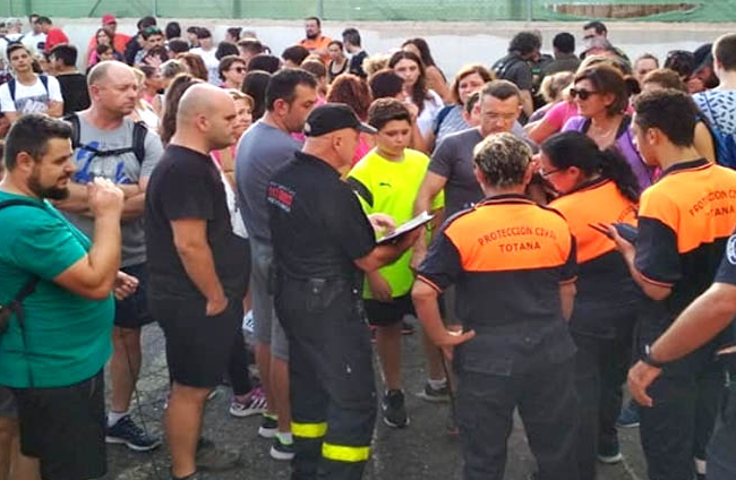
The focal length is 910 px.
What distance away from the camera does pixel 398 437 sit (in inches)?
200

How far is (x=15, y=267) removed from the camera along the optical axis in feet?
10.7

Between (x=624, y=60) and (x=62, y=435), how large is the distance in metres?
5.13

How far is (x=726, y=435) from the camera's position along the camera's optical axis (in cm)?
309

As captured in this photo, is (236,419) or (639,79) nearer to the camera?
(236,419)

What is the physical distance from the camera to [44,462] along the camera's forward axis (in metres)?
3.47

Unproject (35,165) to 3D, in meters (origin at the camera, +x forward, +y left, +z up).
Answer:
(3.33, 1.23, 0.27)

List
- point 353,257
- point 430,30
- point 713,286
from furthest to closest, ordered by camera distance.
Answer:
1. point 430,30
2. point 353,257
3. point 713,286

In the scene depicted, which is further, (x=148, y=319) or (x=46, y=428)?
(x=148, y=319)

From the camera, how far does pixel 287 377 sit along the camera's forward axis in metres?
4.72

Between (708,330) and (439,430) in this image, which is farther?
(439,430)

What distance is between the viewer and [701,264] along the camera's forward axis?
3.67 meters

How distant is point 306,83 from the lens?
14.8 ft

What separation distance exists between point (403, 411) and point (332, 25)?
1002cm

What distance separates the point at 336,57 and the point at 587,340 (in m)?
7.36

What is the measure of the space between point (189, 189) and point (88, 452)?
1186 millimetres

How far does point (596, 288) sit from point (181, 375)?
1.95 meters

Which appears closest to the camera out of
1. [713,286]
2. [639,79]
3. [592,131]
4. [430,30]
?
[713,286]

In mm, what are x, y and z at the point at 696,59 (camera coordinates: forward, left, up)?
(7941, -2900, 1593)

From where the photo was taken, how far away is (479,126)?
17.1 feet

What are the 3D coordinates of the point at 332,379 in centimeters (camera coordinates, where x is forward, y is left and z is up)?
(412, 16, -63)

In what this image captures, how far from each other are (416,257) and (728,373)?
2087 mm

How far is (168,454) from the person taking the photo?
493 cm
